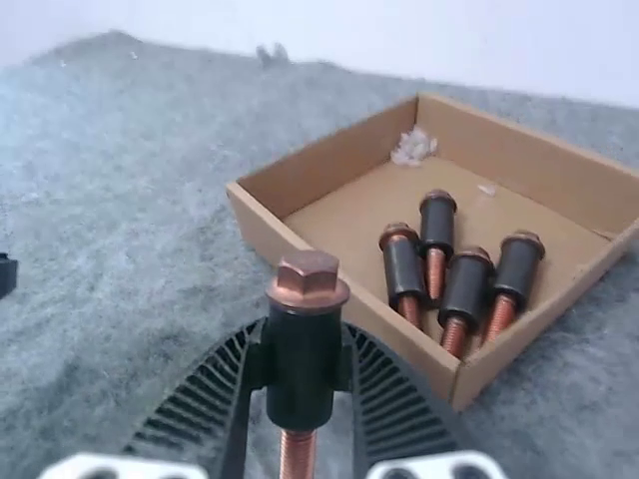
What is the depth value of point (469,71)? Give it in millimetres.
about 402 millimetres

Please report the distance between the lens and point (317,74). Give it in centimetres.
about 45.4 centimetres

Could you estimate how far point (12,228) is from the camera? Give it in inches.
about 11.7 inches

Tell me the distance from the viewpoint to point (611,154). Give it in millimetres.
about 307 millimetres

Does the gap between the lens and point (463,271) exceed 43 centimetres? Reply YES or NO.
NO

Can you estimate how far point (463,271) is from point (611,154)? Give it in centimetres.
about 17.6 centimetres

